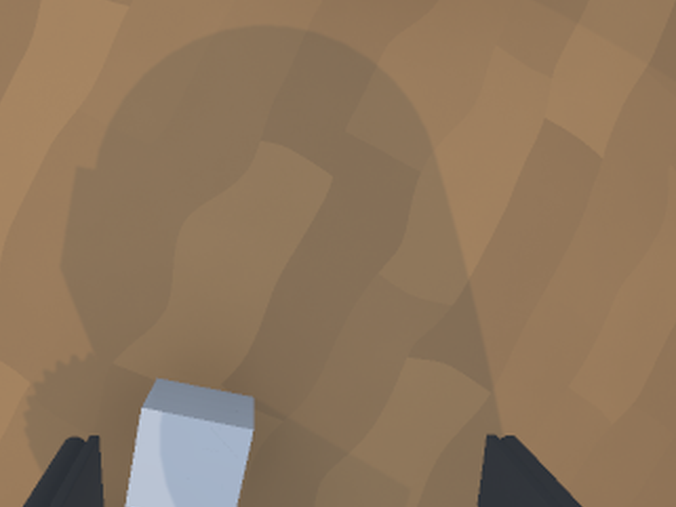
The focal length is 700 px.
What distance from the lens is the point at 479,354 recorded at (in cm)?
18.5

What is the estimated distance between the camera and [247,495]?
0.181 meters

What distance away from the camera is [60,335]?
0.564ft

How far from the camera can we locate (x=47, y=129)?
0.167 m

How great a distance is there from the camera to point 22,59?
16.5 cm

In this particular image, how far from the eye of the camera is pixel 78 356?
0.567 ft

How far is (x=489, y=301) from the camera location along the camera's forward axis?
0.604 feet

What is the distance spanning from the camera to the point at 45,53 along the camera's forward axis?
165mm
